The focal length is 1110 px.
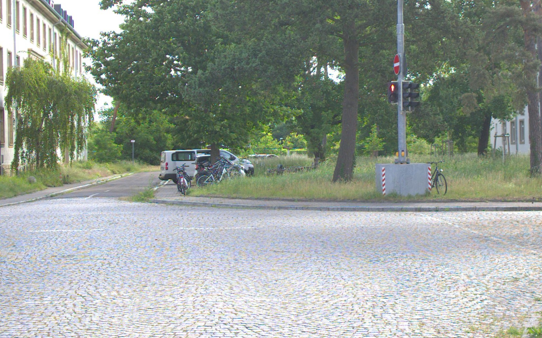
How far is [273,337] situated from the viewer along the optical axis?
915 centimetres

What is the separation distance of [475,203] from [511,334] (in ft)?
69.7

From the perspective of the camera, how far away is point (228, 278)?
13.3 metres

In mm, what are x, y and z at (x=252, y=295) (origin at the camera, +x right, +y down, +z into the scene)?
(-190, 1334, 11743)

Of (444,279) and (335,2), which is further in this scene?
(335,2)

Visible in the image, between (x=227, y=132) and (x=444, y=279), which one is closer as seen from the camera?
(x=444, y=279)

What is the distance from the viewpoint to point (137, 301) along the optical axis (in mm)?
11367

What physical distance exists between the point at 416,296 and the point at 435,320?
153cm

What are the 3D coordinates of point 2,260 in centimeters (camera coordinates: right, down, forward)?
(-387, 132, 1601)

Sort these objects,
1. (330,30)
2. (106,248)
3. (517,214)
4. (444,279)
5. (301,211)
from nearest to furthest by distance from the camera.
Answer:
(444,279)
(106,248)
(517,214)
(301,211)
(330,30)

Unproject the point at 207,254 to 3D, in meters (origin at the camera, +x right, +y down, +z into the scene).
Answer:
(-0.95, 1.28, 16.61)

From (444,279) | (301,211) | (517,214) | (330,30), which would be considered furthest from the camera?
(330,30)

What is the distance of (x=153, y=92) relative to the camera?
166 ft

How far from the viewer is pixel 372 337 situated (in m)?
9.24

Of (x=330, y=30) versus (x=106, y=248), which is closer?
(x=106, y=248)

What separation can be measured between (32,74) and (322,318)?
53.0 m

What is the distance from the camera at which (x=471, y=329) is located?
31.8 feet

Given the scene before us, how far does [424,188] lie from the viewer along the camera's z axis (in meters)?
32.0

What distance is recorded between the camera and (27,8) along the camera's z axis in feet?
226

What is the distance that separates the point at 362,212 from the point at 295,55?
420 inches

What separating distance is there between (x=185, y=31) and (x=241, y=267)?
118 ft

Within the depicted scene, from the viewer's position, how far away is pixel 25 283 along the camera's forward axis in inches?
518

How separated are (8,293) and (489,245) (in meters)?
8.85
